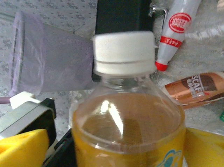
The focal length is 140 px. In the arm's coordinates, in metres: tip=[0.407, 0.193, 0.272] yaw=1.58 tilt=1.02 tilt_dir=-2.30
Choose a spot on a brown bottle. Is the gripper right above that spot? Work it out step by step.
Brown bottle: pixel (196, 90)
Going straight down, the gripper lands at: (218, 115)
Offset right in the picture ≈ -0.012 m
Offset up in the picture ≈ 0.044 m
Picture right, in the arm's axes = (cos(yaw), sin(yaw)) = (cos(1.58), sin(1.58)) = (-0.009, 1.000)
Picture up, in the arm's axes = (-sin(yaw), cos(yaw)) = (-1.000, -0.009)
Move = offset right × picture right + offset up × picture up = -0.012 × (-0.009, 1.000) + 0.044 × (-1.000, -0.009) = (-0.044, -0.012) m
New position = tip + move = (0.407, 0.193) + (-0.044, -0.012) = (0.363, 0.181) m
Length of the move = √((-0.044)² + (-0.012)²) = 0.046 m
Lined up (within 0.02 m)? 0.046 ≥ 0.02, so no
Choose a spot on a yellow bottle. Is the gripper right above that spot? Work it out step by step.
Yellow bottle: pixel (129, 121)
Going straight down, the gripper lands at: (218, 115)
Offset right in the picture ≈ 0.022 m (measured parallel to the ground, though from here the point appears left of the landing spot)
Offset up in the picture ≈ 0.011 m (measured parallel to the ground, though from here the point appears below the landing spot)
Picture right, in the arm's axes = (cos(yaw), sin(yaw)) = (cos(1.58), sin(1.58)) = (-0.009, 1.000)
Picture up, in the arm's axes = (-sin(yaw), cos(yaw)) = (-1.000, -0.009)
Move = offset right × picture right + offset up × picture up = 0.022 × (-0.009, 1.000) + 0.011 × (-1.000, -0.009) = (-0.011, 0.022) m
New position = tip + move = (0.407, 0.193) + (-0.011, 0.022) = (0.396, 0.215) m
Length of the move = √((-0.011)² + 0.022²) = 0.025 m
Lined up (within 0.02 m)? 0.025 ≥ 0.02, so no
